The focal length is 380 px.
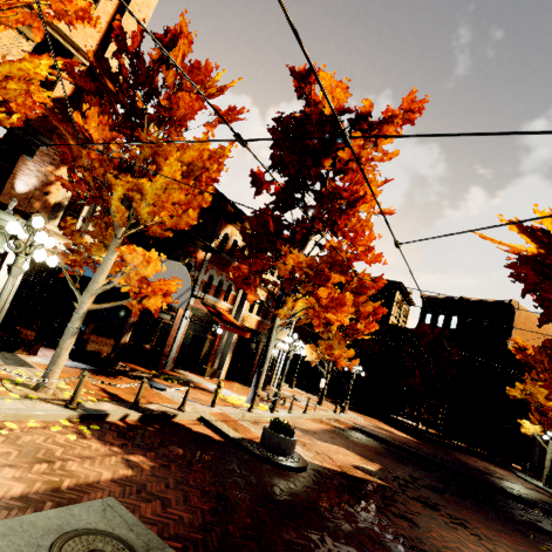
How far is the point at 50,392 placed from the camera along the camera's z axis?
28.7 feet

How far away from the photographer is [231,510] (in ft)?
22.9

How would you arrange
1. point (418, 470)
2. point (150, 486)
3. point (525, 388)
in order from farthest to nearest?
point (525, 388) → point (418, 470) → point (150, 486)

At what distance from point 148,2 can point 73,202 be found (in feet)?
24.6

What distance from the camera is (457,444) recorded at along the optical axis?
3641 cm

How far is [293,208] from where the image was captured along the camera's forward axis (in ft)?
68.6

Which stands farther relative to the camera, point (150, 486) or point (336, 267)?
point (336, 267)

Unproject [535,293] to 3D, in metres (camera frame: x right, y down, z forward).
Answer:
(8.92, 0.52, 14.07)

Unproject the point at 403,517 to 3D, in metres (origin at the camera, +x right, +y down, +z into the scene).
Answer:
(3.13, 6.02, 10.30)

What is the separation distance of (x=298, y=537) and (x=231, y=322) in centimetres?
1432

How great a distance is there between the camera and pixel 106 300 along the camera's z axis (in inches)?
542

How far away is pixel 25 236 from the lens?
728cm

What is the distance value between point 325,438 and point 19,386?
1228 centimetres

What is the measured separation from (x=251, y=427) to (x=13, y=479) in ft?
28.6

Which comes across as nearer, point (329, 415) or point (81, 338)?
point (81, 338)

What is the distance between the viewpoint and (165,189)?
355 inches

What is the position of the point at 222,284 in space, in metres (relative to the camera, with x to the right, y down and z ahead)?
(-3.24, 0.39, 21.68)

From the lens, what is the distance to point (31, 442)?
649 centimetres

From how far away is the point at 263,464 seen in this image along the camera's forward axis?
33.4ft

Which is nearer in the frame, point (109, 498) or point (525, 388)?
point (109, 498)

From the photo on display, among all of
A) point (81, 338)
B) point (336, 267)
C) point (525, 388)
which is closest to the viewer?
point (81, 338)

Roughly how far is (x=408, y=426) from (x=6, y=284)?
38.9 meters

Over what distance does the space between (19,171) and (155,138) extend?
15.1 feet
